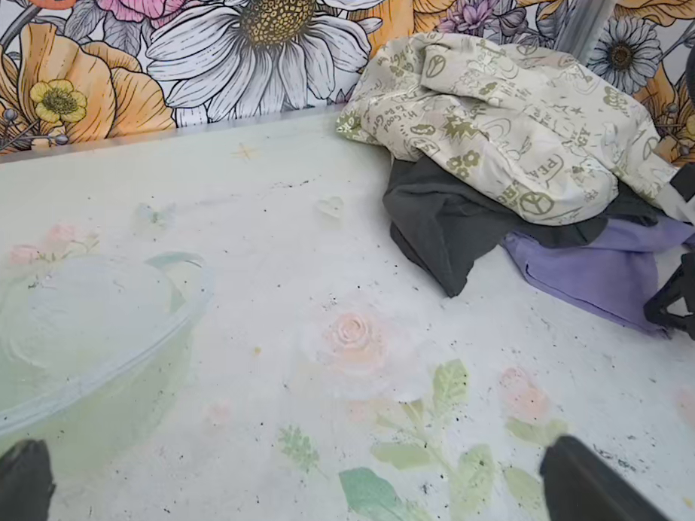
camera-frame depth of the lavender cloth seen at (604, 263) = 58.5 cm
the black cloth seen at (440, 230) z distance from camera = 51.8 cm
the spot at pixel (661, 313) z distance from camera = 52.7 cm
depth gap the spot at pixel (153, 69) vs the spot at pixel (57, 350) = 17.1 cm
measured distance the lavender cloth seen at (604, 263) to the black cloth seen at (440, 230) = 19.9 cm
